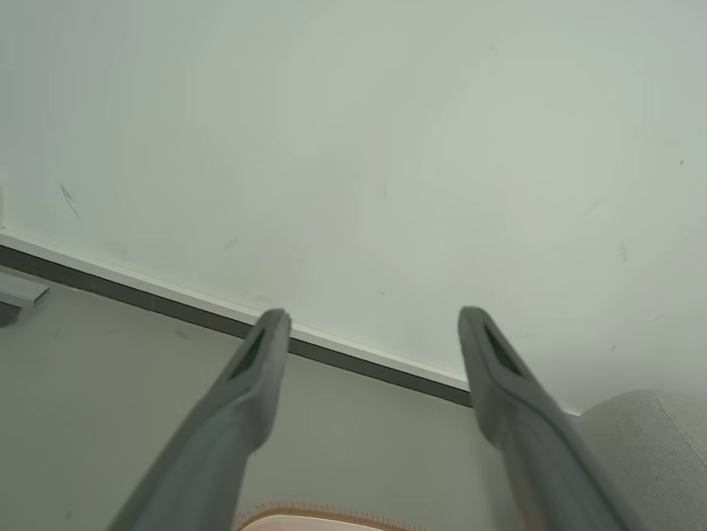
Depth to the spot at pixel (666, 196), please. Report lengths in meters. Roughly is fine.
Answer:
0.65 m
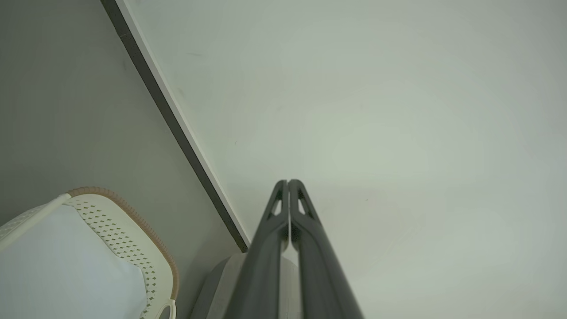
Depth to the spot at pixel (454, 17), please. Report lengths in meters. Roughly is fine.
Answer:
0.48 m
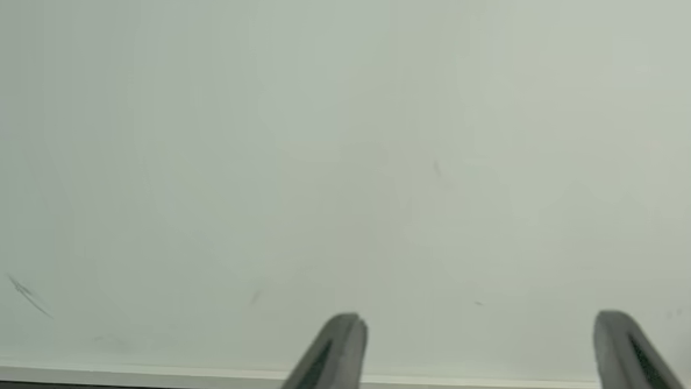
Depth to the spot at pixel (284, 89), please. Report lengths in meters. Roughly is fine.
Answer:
0.63 m
